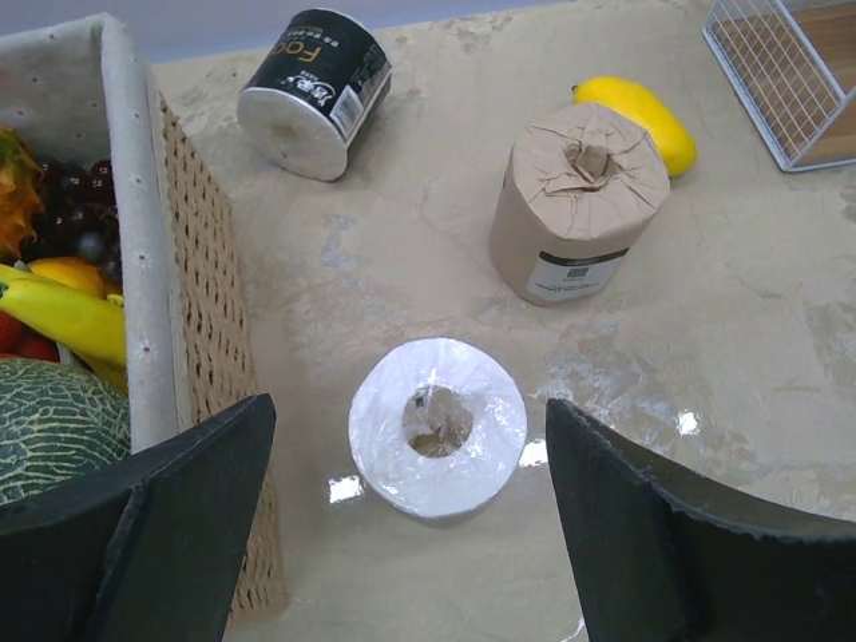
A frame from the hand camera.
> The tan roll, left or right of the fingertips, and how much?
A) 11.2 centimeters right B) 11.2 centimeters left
A
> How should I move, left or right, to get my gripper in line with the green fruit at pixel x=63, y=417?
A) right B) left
B
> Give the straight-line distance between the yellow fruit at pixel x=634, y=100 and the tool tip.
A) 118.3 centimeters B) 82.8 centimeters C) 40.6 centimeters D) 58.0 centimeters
C
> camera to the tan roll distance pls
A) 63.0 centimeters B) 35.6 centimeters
B
